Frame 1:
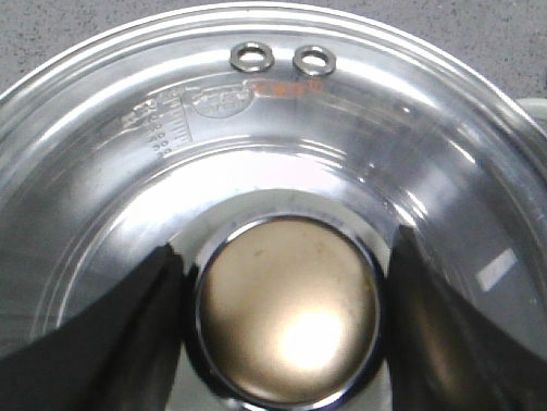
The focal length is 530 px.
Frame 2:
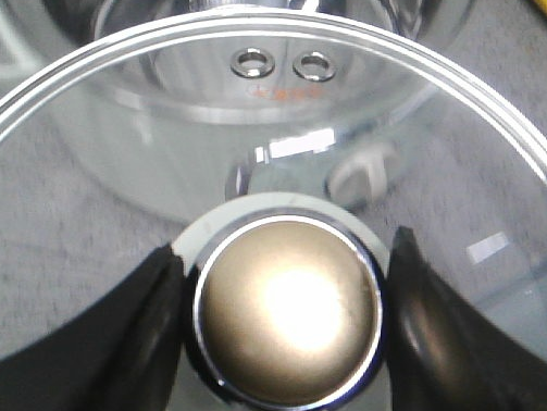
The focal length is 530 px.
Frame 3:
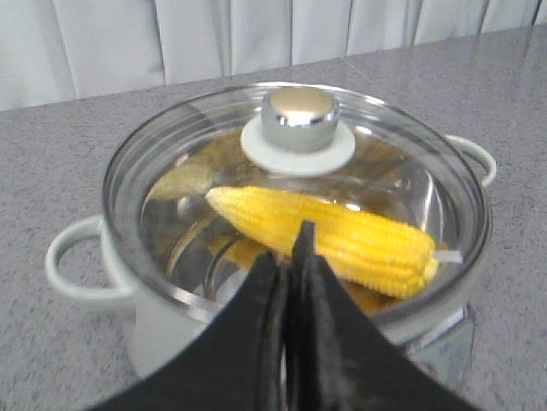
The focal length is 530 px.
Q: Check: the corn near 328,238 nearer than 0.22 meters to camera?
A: No.
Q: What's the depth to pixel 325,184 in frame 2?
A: ~0.246 meters.
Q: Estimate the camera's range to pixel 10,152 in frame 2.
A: ~0.354 meters.
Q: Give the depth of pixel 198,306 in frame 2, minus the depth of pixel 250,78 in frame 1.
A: -0.101 meters.
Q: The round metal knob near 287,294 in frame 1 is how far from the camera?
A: ~0.109 meters.
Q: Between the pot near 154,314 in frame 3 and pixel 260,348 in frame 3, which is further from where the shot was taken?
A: The pot near 154,314 in frame 3.
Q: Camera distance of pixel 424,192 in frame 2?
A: ~0.347 meters.
